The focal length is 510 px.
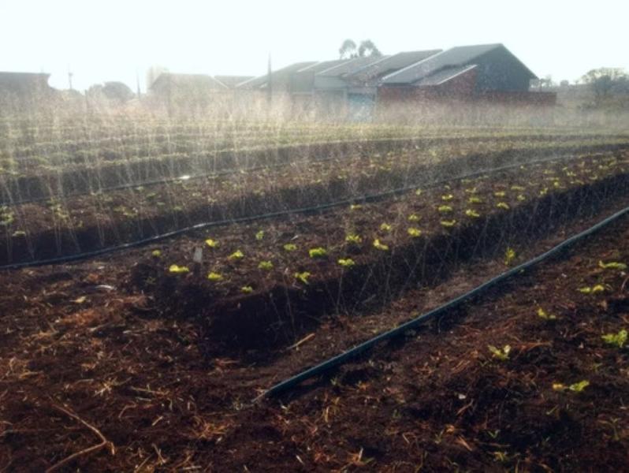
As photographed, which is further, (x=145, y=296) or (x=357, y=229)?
(x=357, y=229)

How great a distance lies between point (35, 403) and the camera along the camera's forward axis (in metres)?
3.39

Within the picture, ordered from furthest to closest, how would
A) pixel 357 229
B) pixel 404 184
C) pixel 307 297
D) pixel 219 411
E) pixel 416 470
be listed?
pixel 404 184 → pixel 357 229 → pixel 307 297 → pixel 219 411 → pixel 416 470

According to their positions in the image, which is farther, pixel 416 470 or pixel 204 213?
pixel 204 213

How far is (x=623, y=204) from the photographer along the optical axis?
7.94 m

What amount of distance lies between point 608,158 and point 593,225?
5707 millimetres

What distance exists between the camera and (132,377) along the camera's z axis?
3764mm

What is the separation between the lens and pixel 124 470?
2.90 metres

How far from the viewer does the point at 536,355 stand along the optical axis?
3.67 m

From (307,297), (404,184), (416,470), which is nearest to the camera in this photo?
(416,470)

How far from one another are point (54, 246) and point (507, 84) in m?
30.8

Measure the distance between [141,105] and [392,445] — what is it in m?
32.5

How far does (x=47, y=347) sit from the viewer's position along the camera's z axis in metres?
4.07

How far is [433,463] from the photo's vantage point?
2887 millimetres

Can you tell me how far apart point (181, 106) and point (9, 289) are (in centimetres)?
2604

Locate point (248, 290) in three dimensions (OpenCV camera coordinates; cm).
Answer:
(-62, 51, 477)

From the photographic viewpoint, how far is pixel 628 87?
3303 centimetres

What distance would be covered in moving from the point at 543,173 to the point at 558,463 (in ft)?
26.4

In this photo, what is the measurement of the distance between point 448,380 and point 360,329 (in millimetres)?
1103

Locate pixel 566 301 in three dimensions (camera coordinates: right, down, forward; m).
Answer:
(2.20, 0.57, 4.44)

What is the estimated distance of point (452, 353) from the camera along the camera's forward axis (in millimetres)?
3900

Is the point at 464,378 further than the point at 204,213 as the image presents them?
No

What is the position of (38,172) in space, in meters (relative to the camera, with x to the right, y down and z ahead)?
(-5.25, -1.22, 9.64)
